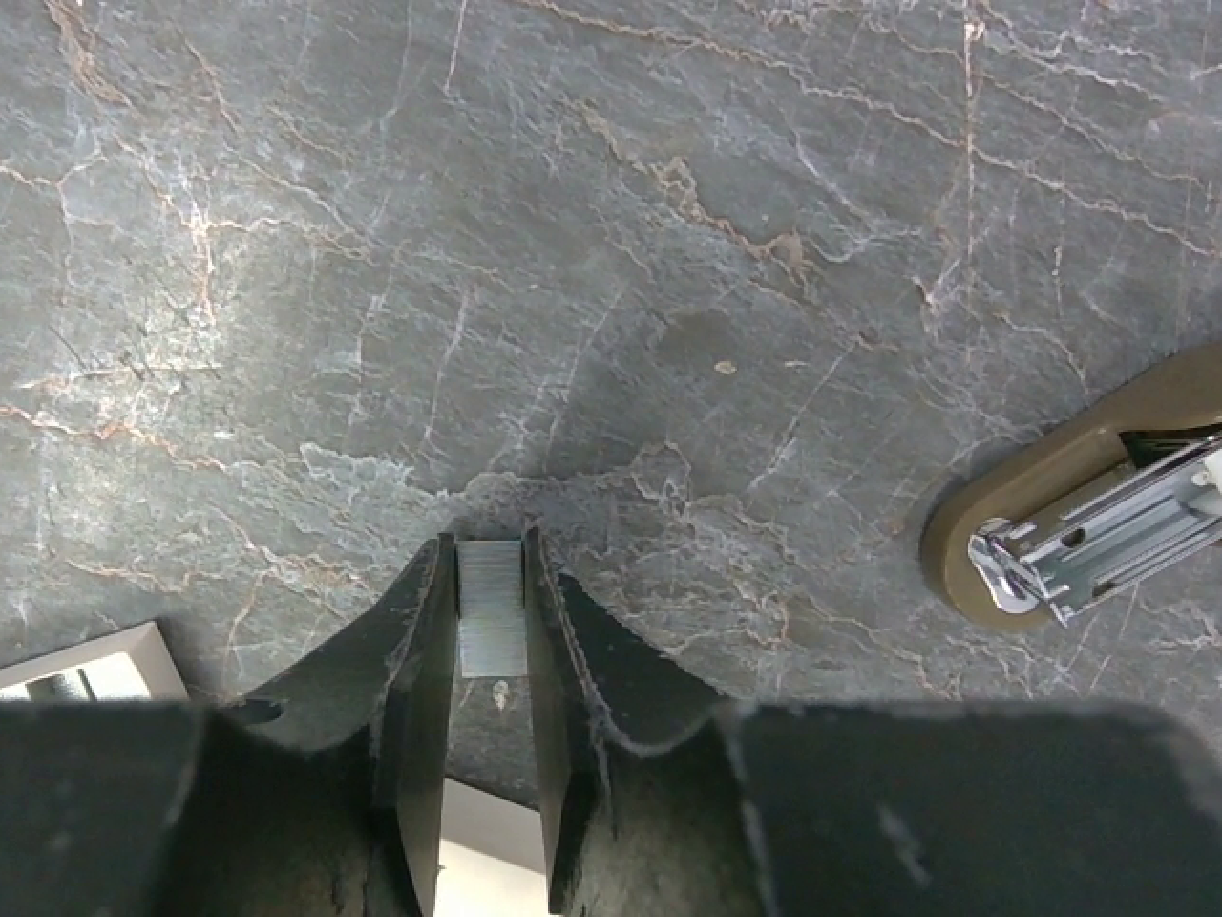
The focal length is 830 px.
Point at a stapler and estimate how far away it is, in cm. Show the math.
Location: (1173, 472)
Opposite edges: (1099, 402), (1158, 571)
Size in pixels = √((1158 − 1099)² + (571 − 402)²) = 179 px
Real size ≈ 3.0 cm
Depth = focal length × real size / size in pixels = 830 × 3.0 / 179 = 13.9 cm
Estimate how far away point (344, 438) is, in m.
0.149
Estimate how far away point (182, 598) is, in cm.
15.5
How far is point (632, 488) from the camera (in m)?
0.152
